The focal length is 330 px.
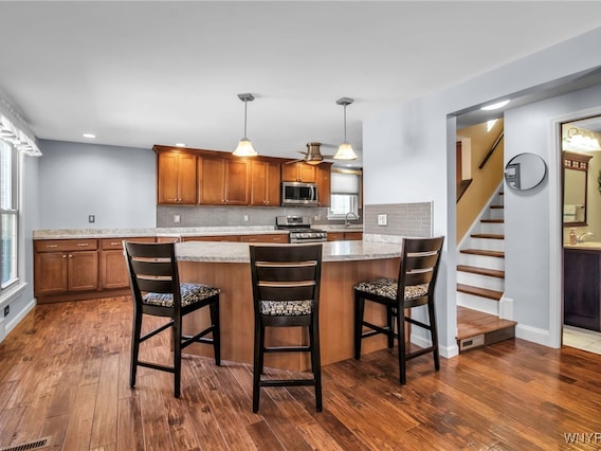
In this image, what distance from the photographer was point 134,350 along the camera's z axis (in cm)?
218

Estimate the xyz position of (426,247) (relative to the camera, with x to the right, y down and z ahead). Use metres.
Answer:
(0.88, 0.15, 2.33)

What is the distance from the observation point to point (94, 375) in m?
2.36

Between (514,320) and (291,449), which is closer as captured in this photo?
(291,449)

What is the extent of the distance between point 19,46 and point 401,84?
2684 millimetres

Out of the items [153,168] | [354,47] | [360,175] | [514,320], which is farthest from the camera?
[360,175]

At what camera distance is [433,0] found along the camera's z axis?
1678 millimetres

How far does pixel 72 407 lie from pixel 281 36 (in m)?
2.58

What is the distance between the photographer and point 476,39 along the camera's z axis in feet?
6.75

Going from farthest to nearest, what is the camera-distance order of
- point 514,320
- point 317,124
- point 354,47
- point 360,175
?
point 360,175, point 317,124, point 514,320, point 354,47

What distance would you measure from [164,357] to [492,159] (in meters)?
4.60

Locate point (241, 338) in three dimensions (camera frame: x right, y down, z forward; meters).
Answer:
(-0.45, 0.86, 2.51)

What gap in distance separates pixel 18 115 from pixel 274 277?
3276 mm

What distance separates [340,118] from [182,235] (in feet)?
9.53

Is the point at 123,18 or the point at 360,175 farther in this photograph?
the point at 360,175

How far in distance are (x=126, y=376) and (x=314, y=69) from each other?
2.64 metres

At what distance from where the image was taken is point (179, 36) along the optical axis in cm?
195

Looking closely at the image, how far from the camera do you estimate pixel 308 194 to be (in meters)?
6.34

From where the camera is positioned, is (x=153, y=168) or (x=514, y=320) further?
(x=153, y=168)

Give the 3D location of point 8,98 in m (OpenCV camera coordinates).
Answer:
(-2.67, -1.16, 2.92)

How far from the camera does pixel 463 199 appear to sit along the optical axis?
4318 mm

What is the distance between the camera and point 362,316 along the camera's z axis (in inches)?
103

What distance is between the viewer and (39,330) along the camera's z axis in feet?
10.8
